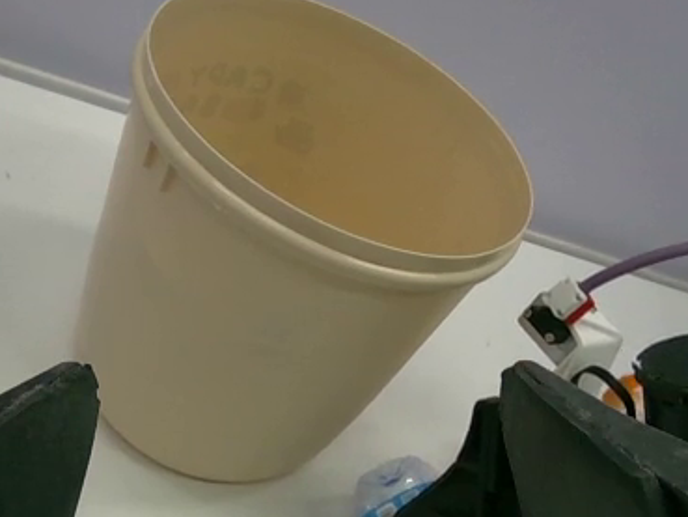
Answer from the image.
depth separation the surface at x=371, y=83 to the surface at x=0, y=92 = 0.155 meters
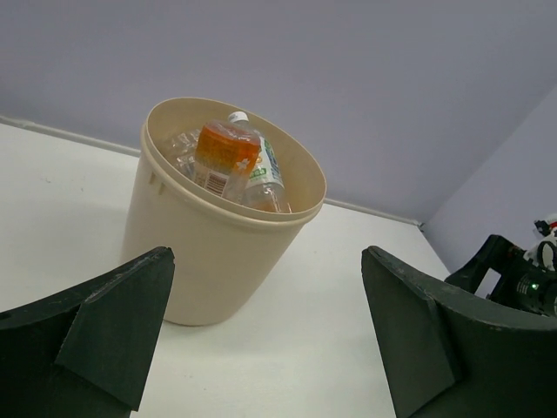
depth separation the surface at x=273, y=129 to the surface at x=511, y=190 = 0.397 meters
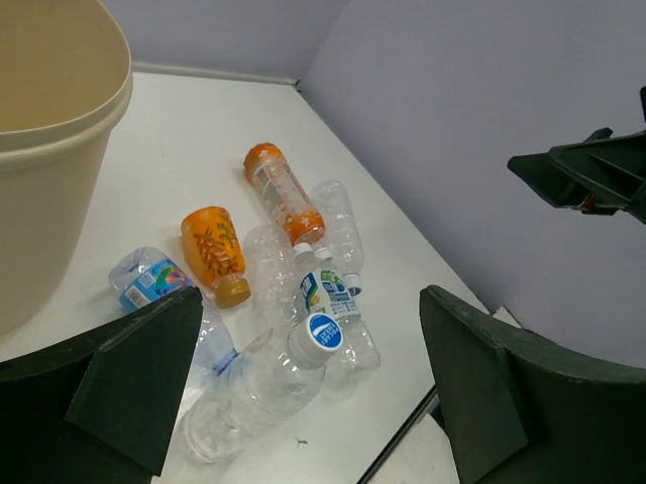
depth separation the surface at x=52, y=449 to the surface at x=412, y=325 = 0.583 meters
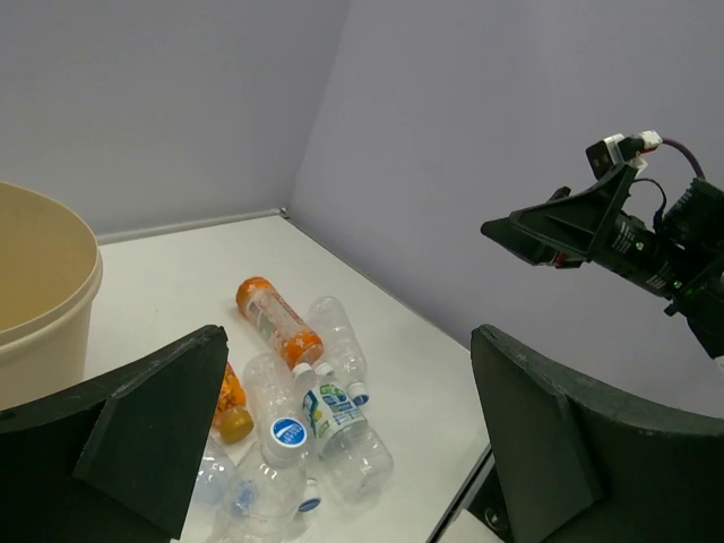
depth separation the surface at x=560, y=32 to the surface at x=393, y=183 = 0.253 meters
